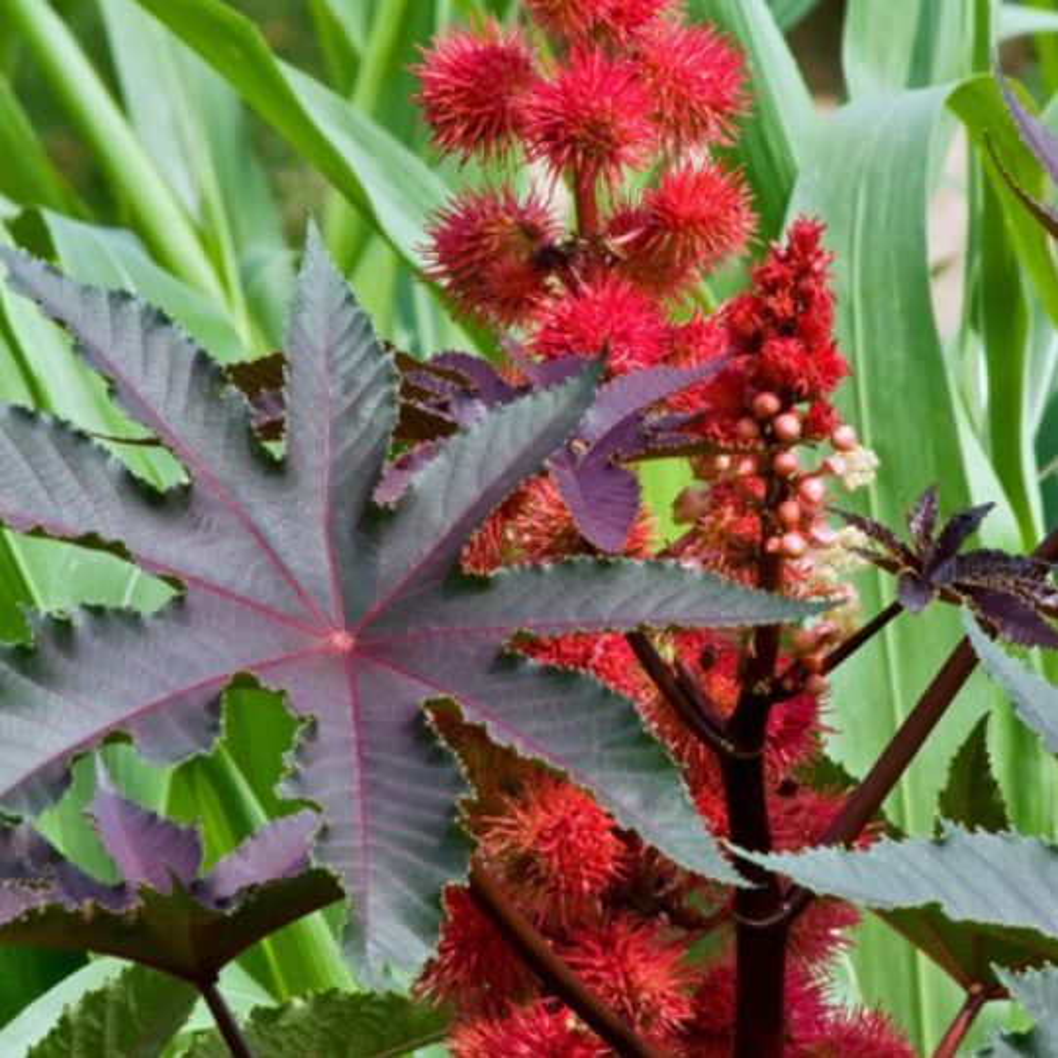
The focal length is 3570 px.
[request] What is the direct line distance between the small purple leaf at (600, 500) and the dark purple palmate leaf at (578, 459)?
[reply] 1.4 centimeters
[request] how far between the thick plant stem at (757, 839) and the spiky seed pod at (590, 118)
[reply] 18.9 centimeters
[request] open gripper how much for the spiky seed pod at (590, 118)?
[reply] 3.1 centimeters
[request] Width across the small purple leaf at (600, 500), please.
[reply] 2.0 centimeters
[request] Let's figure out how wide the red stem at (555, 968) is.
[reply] 0.6 centimeters
